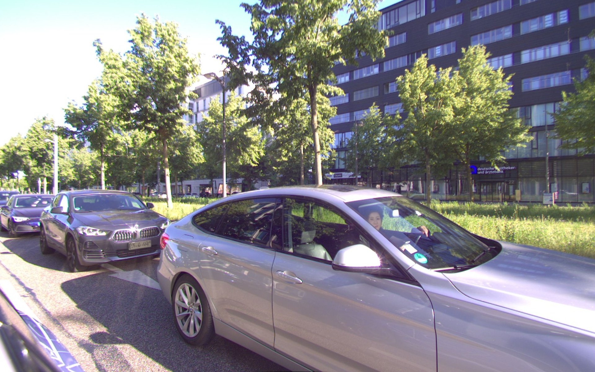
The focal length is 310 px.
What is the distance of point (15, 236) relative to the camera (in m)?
10.2

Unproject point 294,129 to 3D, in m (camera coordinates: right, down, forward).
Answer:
(0.11, -4.44, 25.45)

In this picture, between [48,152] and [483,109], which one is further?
[48,152]

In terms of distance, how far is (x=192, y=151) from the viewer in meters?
38.0

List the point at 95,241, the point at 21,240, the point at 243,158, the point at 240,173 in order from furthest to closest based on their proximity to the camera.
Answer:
the point at 240,173, the point at 243,158, the point at 21,240, the point at 95,241

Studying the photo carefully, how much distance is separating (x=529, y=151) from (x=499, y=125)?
15760mm

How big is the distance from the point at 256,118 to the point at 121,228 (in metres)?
7.00

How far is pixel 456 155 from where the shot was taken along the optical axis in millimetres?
27840

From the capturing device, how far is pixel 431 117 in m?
17.5

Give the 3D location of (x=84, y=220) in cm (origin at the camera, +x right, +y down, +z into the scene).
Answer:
(-382, 64, 567)

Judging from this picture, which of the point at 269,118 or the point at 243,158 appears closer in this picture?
the point at 269,118

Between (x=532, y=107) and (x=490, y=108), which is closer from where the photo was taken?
(x=490, y=108)

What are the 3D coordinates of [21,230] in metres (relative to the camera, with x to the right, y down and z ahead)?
(-8.77, 1.42, 10.00)

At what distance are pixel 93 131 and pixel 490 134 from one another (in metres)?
34.9

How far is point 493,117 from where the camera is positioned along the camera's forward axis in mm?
24343

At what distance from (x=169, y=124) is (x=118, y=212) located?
10.3 meters

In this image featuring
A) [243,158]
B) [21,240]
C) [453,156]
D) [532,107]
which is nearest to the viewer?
[21,240]

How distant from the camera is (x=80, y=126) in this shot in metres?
22.5

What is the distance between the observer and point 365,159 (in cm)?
3128

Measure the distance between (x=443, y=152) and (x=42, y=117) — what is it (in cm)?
4408

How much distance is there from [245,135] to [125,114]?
16.8m

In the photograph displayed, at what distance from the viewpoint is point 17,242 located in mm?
9651

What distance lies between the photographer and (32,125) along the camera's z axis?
35.2m
